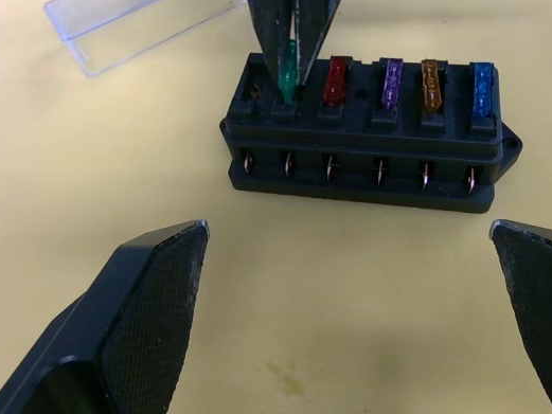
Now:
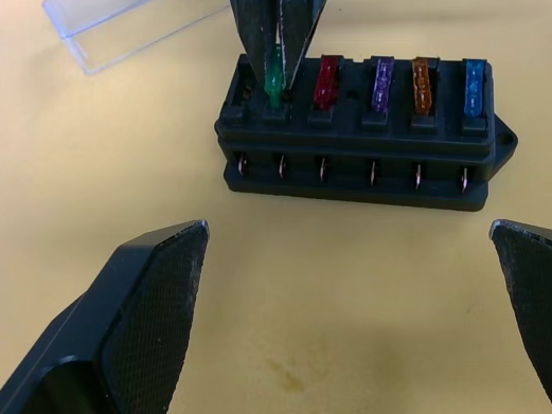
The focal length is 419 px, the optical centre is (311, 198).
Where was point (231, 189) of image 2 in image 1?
[235, 187]
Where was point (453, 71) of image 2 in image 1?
[461, 74]
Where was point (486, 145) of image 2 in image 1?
[495, 144]
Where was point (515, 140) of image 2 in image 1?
[520, 145]
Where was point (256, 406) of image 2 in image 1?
[259, 410]
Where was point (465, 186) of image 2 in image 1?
[472, 187]
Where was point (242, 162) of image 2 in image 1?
[247, 159]
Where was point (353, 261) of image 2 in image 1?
[357, 262]
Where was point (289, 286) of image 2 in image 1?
[292, 288]
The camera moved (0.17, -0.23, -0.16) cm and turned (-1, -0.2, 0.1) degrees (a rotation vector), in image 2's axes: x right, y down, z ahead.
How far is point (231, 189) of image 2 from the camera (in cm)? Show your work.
In image 1: (235, 187)
Lens distortion: small
Corrected for the turn = (235, 187) rotated by (1, 0.2, -0.1) degrees = (236, 180)
Disparity in y = 180 - 189 = -9 px, too small to triangulate
Estimated depth: about 15.8 cm
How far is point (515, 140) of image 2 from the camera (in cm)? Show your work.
In image 1: (520, 145)
Lens distortion: small
Corrected for the turn = (520, 145) rotated by (1, 0.2, -0.1) degrees = (522, 137)
Disparity in x = 522 - 515 = 7 px, too small to triangulate
Estimated depth: about 14.8 cm
